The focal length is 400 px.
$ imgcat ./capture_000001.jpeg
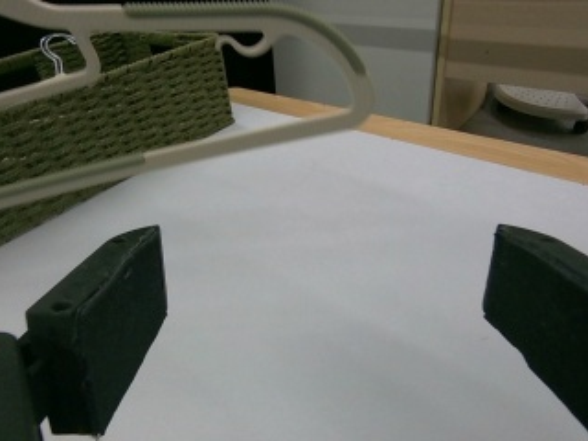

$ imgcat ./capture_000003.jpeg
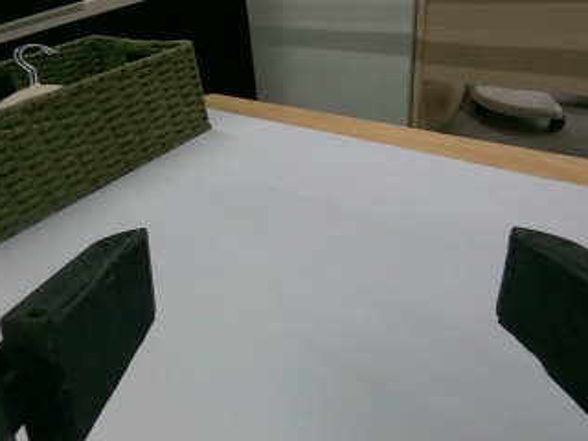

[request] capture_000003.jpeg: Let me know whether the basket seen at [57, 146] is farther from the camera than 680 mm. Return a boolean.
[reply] false
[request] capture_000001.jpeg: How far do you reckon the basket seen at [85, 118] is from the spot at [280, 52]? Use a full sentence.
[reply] The distance from the basket seen at [85, 118] to the spot at [280, 52] is 1387 mm.
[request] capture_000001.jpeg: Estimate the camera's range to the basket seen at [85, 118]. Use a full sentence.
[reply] Seen from the camera, the basket seen at [85, 118] lies at a depth of 419 mm.
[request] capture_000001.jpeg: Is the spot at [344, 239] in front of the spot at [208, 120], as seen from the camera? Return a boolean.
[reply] true
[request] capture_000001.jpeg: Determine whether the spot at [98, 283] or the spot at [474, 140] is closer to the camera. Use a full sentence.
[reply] In the depth comparison of the spot at [98, 283] and the spot at [474, 140], the closer one is the spot at [98, 283].
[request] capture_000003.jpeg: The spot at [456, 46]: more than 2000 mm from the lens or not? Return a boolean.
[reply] false
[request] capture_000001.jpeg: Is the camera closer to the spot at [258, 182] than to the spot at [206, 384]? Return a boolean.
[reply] false
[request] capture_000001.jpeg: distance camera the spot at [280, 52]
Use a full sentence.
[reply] The estimated depth of the spot at [280, 52] from the camera is 1662 mm.
